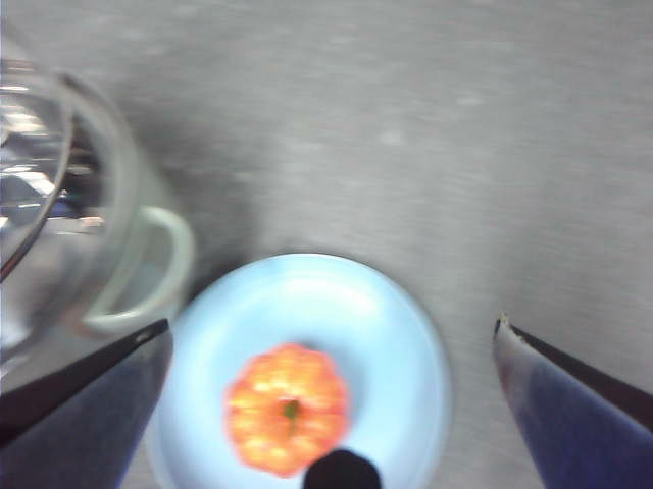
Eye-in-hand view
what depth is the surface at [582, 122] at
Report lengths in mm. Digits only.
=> 439
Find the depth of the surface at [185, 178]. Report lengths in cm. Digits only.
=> 41.8
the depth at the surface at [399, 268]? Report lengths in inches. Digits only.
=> 14.9
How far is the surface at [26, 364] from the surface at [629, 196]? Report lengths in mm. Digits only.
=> 455
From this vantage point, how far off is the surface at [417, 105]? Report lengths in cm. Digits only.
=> 45.2
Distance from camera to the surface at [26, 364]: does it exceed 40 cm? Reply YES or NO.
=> NO
